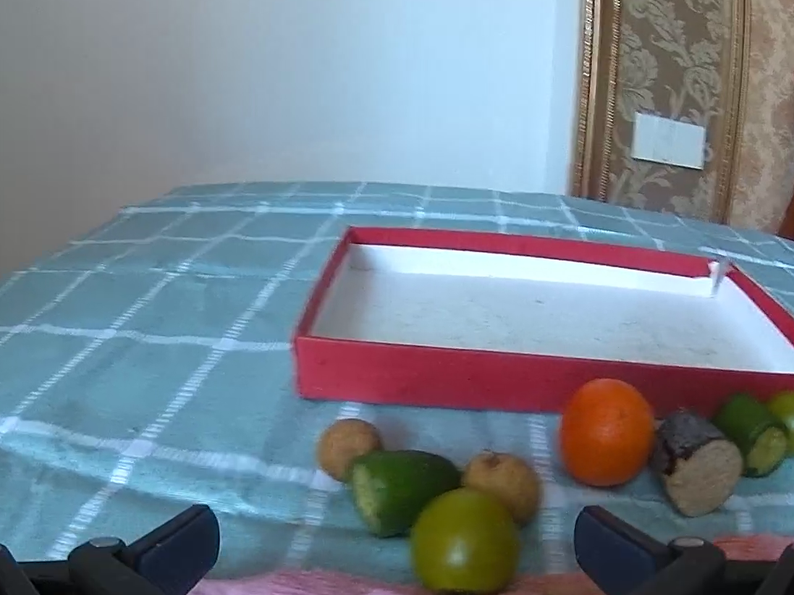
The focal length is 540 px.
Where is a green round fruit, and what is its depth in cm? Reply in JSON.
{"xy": [467, 542], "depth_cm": 15.0}
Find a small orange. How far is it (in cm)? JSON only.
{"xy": [607, 418], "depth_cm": 19.4}
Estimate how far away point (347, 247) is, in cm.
38.7
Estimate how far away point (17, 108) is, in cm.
71.2
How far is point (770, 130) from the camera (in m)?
0.91
